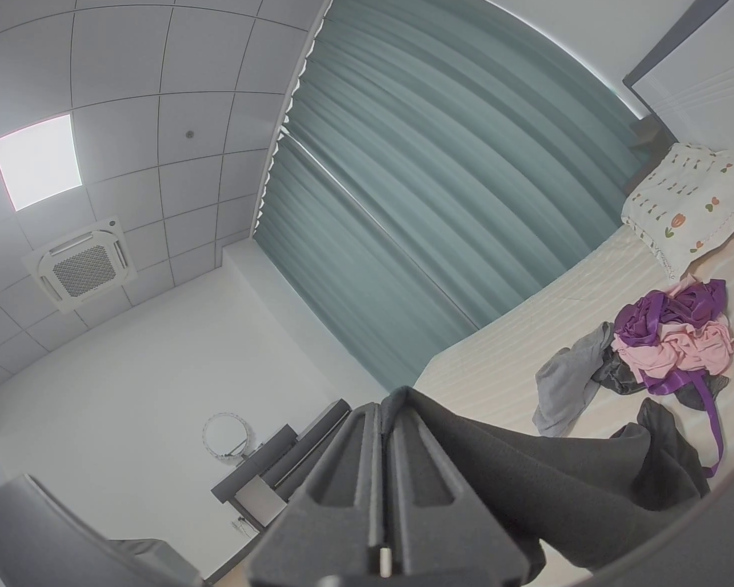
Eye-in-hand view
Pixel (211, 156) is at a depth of 1.94 meters.
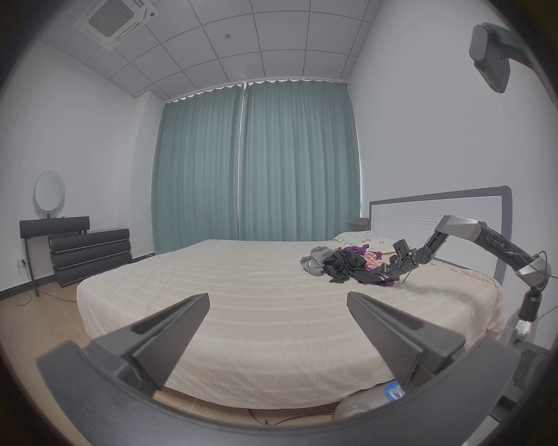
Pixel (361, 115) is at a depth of 1.64 meters.
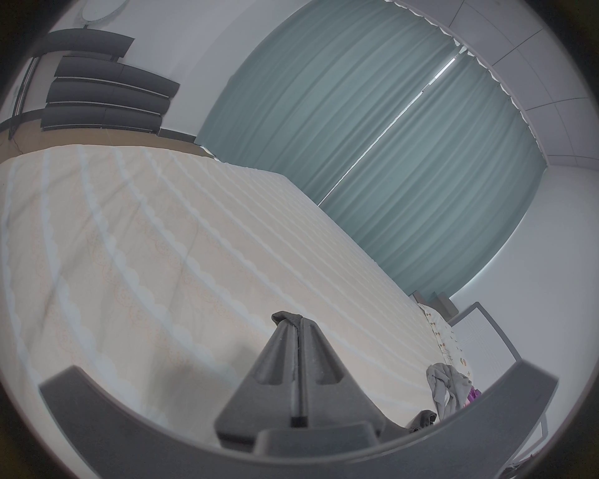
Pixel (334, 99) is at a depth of 1.08 meters.
